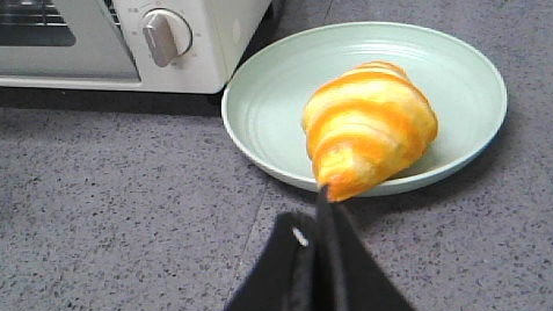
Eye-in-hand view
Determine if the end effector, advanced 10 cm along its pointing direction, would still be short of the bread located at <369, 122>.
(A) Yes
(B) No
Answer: A
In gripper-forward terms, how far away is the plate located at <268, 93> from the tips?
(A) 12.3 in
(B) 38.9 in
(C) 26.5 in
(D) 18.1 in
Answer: A
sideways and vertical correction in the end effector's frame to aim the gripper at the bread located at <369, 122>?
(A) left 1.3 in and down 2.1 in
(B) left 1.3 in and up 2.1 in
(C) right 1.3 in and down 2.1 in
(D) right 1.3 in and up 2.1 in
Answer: C
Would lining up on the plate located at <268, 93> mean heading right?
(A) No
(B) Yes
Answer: A
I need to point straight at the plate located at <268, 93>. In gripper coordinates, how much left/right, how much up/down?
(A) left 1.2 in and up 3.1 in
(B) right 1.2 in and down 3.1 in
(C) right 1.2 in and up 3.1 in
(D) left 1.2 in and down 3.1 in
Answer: D
